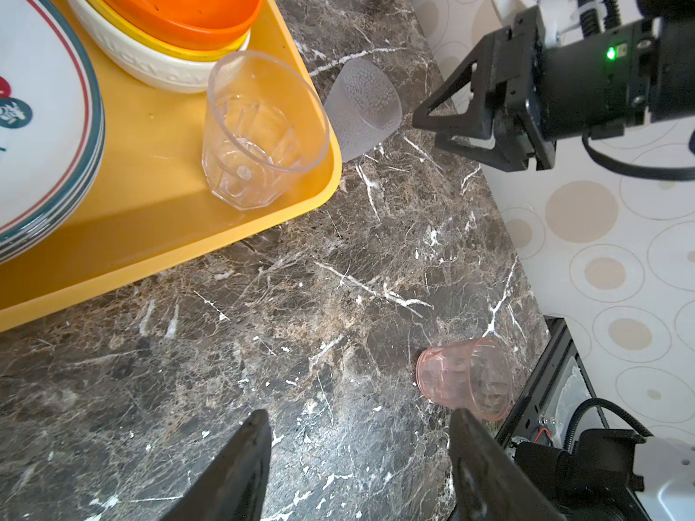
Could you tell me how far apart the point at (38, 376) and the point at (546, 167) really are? ~37.5cm
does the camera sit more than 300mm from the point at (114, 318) No
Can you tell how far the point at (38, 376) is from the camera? ~18.0cm
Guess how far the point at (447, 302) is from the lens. ~39.2cm
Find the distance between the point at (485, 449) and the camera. ~7.2cm
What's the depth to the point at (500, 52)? ~19.3cm
